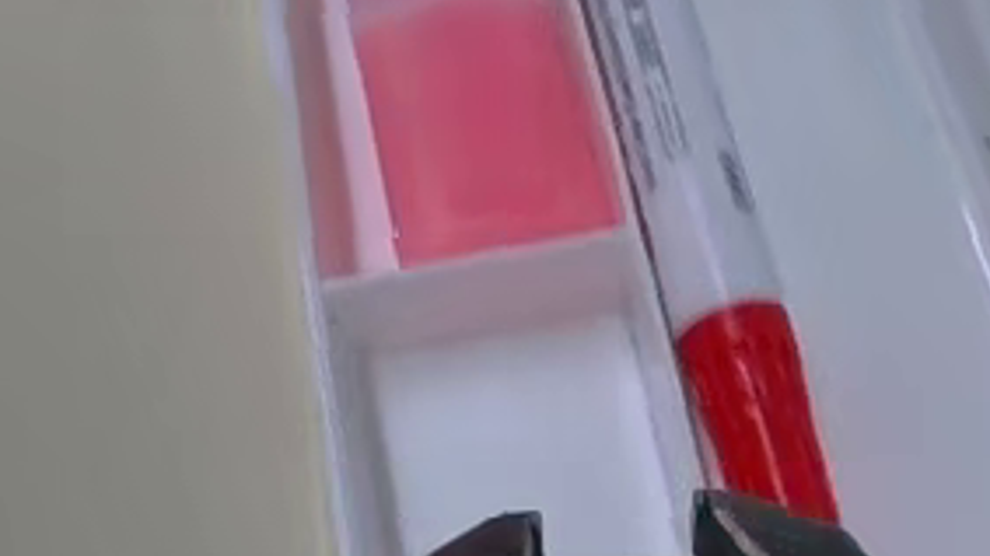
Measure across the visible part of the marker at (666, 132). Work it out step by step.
Real size ≈ 1.3 cm
Endpoints: (620, 144), (725, 117)
Size in pixels = √((725 − 620)² + (144 − 117)²) = 108 px
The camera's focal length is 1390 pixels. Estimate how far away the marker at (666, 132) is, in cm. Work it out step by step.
Depth = focal length × real size / size in pixels = 1390 × 1.3 / 108 = 16.7 cm
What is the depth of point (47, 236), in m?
0.180
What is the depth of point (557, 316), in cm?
16.4
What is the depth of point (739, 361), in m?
0.158
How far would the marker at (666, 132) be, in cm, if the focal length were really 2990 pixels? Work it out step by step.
Depth = focal length × real size / size in pixels = 2990 × 1.3 / 108 = 36.0 cm
